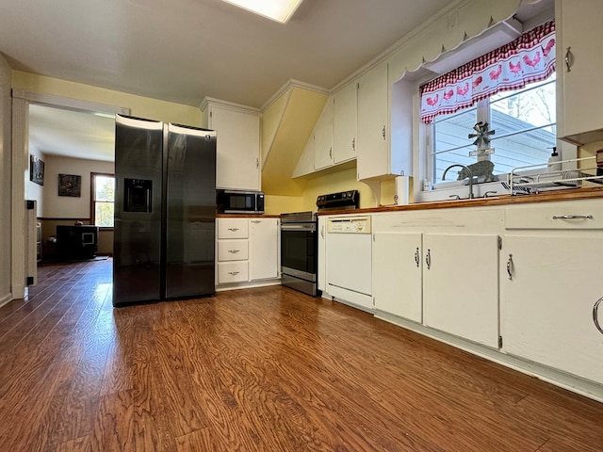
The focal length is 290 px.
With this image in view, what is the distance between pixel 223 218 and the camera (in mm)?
3215

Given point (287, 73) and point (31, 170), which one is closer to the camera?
point (287, 73)

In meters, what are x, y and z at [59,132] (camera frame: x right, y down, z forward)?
(-4.18, -1.62, 5.00)

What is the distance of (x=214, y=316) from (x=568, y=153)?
2.54 metres

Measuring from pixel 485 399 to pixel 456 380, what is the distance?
151 millimetres

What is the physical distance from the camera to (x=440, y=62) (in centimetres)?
215

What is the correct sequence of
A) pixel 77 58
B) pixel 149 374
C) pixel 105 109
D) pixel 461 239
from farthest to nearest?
pixel 105 109, pixel 77 58, pixel 461 239, pixel 149 374

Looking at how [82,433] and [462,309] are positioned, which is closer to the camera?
[82,433]

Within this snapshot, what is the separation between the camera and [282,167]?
12.5 feet

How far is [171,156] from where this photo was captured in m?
2.83

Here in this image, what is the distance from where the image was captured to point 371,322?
7.06 feet

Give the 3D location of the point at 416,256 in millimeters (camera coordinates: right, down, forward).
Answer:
(755, 200, 1889)

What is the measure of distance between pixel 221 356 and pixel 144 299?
60.4 inches

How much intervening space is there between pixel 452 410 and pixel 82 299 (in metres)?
3.27

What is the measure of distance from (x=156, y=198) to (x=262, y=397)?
7.29ft

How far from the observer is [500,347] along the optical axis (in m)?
1.44

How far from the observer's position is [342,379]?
4.36 ft

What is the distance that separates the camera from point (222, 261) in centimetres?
322

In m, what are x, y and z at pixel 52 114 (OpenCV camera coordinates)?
(-3.66, -1.64, 4.23)

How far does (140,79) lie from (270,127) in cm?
142

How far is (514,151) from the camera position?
195 centimetres

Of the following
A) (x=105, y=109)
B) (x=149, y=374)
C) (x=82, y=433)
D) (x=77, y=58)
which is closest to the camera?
(x=82, y=433)

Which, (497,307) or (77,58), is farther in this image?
(77,58)
